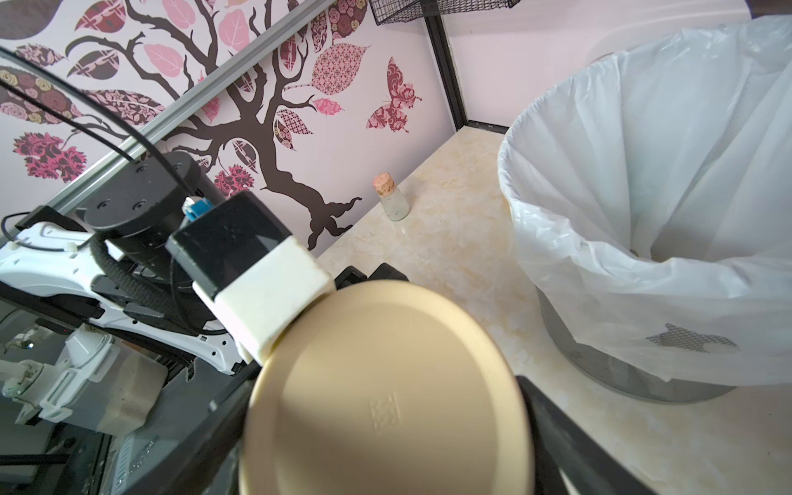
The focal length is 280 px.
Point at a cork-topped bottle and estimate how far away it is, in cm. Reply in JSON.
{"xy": [391, 197], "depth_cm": 68.4}
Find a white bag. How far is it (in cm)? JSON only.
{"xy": [642, 192], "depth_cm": 34.0}
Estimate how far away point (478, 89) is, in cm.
76.1
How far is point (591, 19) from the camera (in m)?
0.475
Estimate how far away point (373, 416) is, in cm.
7.8
